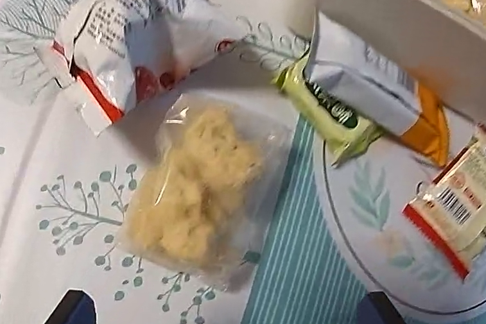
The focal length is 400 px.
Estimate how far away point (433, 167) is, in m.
0.235
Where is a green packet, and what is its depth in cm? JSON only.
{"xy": [346, 133], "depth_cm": 21.1}
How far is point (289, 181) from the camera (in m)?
0.219
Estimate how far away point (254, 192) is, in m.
0.216
